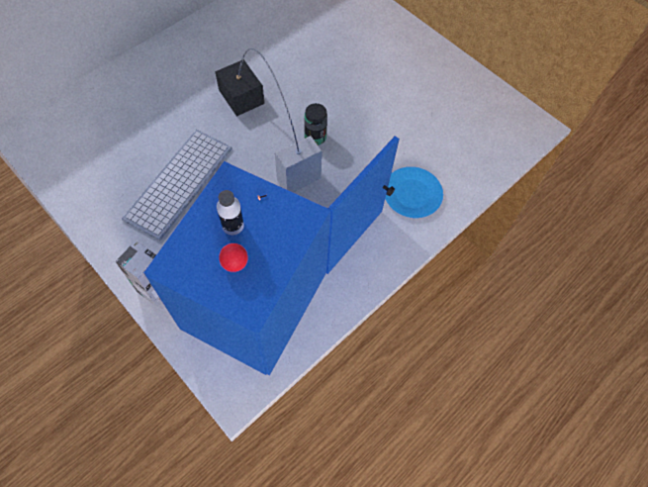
For the ball seen at (x=232, y=257) versus the jar seen at (x=316, y=123), the deeper object is the jar.
From where the picture was taken, the box seen at (x=136, y=269) is about 1.31 metres away.
Of point (x=72, y=26) and the bottle seen at (x=230, y=213), the one in front from the camera's view is the bottle seen at (x=230, y=213).
